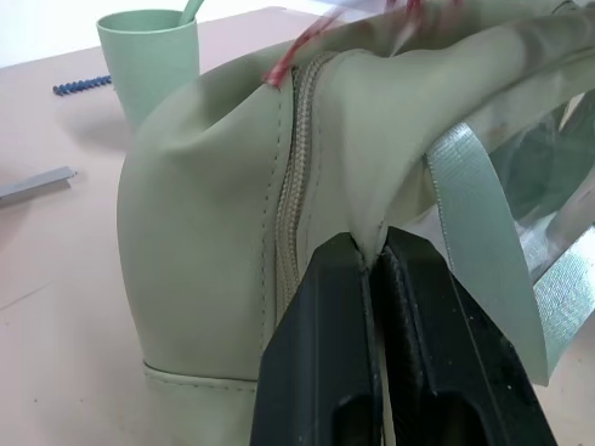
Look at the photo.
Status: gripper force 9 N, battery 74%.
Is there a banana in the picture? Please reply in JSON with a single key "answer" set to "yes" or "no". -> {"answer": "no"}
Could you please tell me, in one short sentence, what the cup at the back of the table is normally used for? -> It is normally used for holding drinks.
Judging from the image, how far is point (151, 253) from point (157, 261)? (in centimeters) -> 0.3 centimetres
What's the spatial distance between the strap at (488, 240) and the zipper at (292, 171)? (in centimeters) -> 4.9 centimetres
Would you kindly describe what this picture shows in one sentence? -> A black gripper is pinching the material of a soft green zippered bag on a pale surface, with a green cup and a few small items behind it.
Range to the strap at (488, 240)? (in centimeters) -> 11.2 centimetres
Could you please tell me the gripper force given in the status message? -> 9 N
